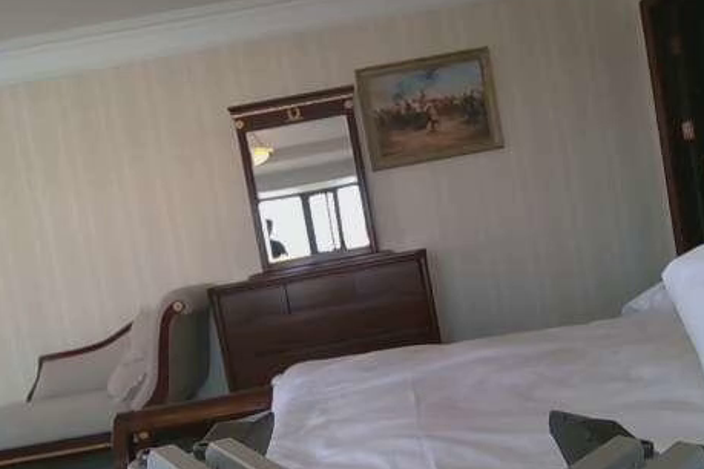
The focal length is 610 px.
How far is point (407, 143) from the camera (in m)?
3.633
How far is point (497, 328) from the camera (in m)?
3.712
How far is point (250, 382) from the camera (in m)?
3.197
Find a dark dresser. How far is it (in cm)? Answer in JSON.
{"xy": [279, 319], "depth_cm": 318.7}
